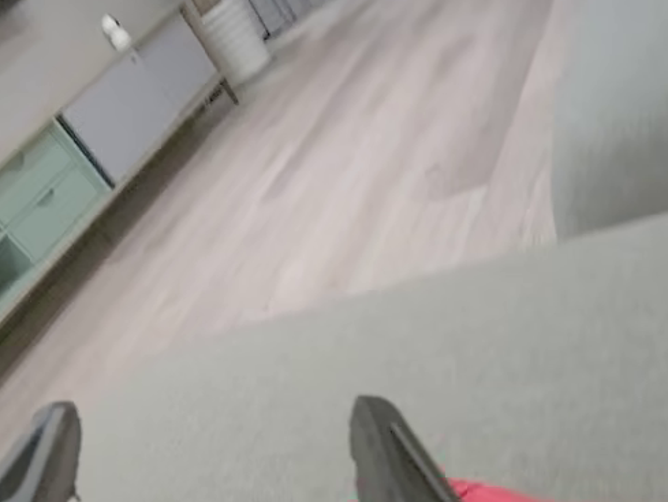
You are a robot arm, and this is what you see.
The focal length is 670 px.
Q: How much extra depth does the point at [491, 138] have over the point at [349, 353]? Roughly is fine.
A: 3 feet
Q: Camera-wise, the point at [53, 149] or the point at [353, 2], which is closer?
A: the point at [53, 149]
Q: Please report the distance between the lens and the point at [661, 301]. Roughly is fine.
A: 1 foot
Q: How far does the point at [206, 107] lie from the point of view of this shot? Roughly is fine.
A: 11 feet
Q: Depth estimate for the point at [252, 67], please. Roughly is fine.
A: 11 feet
